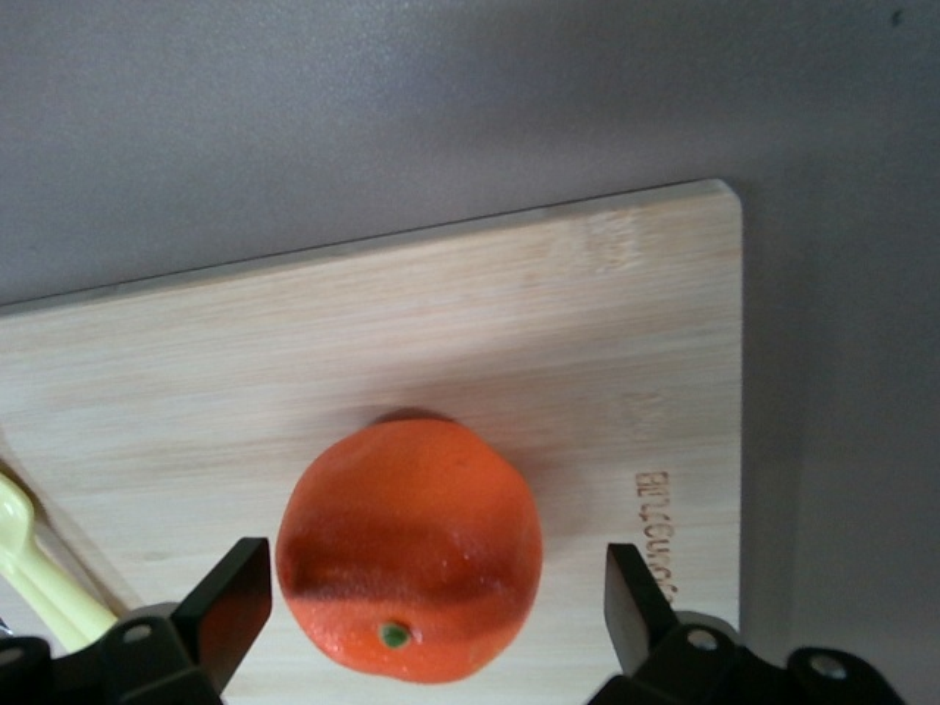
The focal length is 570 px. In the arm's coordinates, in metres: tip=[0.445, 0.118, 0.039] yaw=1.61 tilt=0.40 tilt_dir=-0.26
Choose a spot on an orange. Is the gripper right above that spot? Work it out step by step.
Orange: at (410, 551)
Going straight down, the gripper lands at: (438, 573)
Gap right in the picture ~ -0.002 m
Gap up in the picture ~ 0.028 m
Picture right, in the arm's axes = (cos(yaw), sin(yaw)) = (cos(1.61), sin(1.61)) = (-0.039, 0.999)
Picture up, in the arm's axes = (-sin(yaw), cos(yaw)) = (-0.999, -0.039)
Move = gap right * picture right + gap up * picture up = -0.002 * (-0.039, 0.999) + 0.028 * (-0.999, -0.039) = (-0.028, -0.003) m
Target = tip + move = (0.445, 0.118) + (-0.028, -0.003) = (0.417, 0.115) m
Length of the move = sqrt((-0.028)**2 + (-0.003)**2) = 0.028 m
Lined up (within 0.02 m)? 0.028 >= 0.02, so no
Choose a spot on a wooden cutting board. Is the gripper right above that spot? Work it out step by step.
Wooden cutting board: at (588, 338)
Going straight down, the gripper lands at: (438, 573)
Gap right in the picture ~ 0.039 m
Gap up in the picture ~ 0.062 m
Picture right, in the arm's axes = (cos(yaw), sin(yaw)) = (cos(1.61), sin(1.61)) = (-0.039, 0.999)
Picture up, in the arm's axes = (-sin(yaw), cos(yaw)) = (-0.999, -0.039)
Move = gap right * picture right + gap up * picture up = 0.039 * (-0.039, 0.999) + 0.062 * (-0.999, -0.039) = (-0.063, 0.037) m
Target = tip + move = (0.445, 0.118) + (-0.063, 0.037) = (0.382, 0.155) m
Length of the move = sqrt((-0.063)**2 + 0.037**2) = 0.073 m
Lined up (within 0.02 m)? 0.073 >= 0.02, so no
